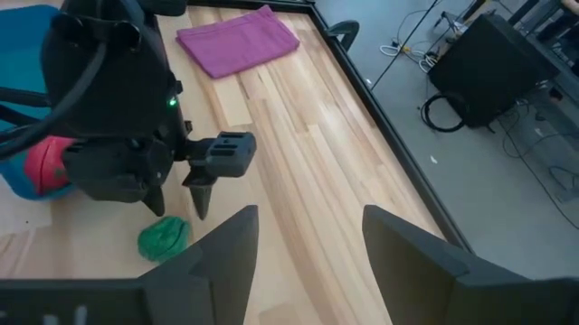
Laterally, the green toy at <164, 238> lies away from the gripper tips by 14.3 cm left.
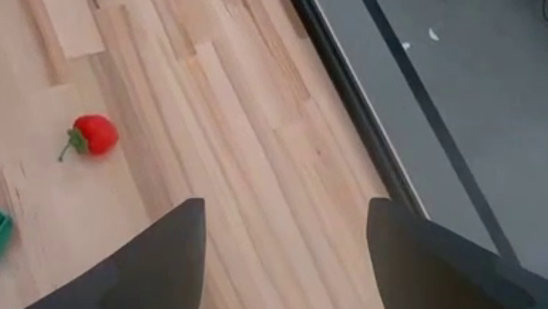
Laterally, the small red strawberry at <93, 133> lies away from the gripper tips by 15.6 cm left.
